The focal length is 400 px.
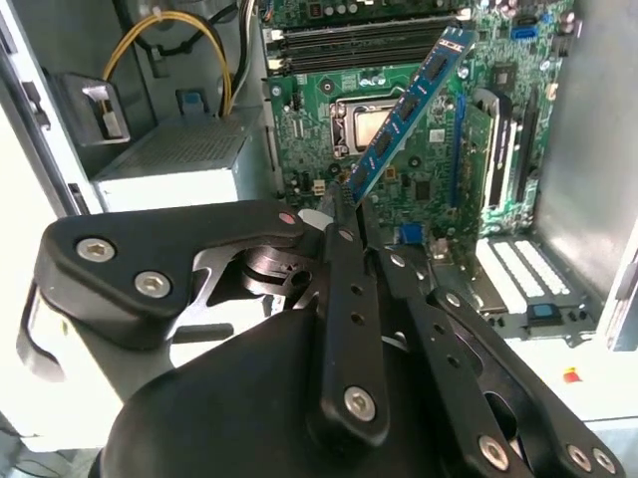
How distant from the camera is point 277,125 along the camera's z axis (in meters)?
0.35

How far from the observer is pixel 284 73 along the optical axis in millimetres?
316

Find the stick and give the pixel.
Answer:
[408, 104]

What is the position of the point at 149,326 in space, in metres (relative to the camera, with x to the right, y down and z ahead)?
(-0.031, 0.016, 0.071)

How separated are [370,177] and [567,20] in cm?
25.3

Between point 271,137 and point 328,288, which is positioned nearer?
point 328,288

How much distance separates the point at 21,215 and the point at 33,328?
18.0cm

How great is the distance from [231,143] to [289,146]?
0.349 feet

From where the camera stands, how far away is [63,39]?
0.756ft

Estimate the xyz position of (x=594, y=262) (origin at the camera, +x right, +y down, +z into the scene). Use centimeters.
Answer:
(22.1, 2.1, 31.2)

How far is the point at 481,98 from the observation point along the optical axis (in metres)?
0.30

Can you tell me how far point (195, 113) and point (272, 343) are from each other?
1.044ft

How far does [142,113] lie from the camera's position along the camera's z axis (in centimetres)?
33.0

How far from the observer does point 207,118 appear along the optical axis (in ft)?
1.09

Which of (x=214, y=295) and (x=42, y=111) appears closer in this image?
(x=214, y=295)

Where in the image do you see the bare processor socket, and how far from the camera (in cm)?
(364, 124), 34.3 cm

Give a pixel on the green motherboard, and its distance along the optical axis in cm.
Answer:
(328, 100), 33.8 cm

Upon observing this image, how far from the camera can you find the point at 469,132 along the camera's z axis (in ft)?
1.04

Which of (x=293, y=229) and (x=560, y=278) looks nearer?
(x=293, y=229)

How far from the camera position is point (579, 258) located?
33.1 centimetres
